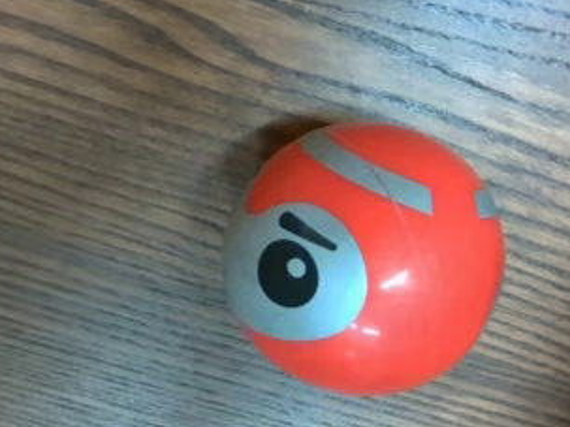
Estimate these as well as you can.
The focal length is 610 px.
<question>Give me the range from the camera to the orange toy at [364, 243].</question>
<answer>10.7 centimeters</answer>
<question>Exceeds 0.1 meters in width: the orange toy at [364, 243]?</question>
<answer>No</answer>
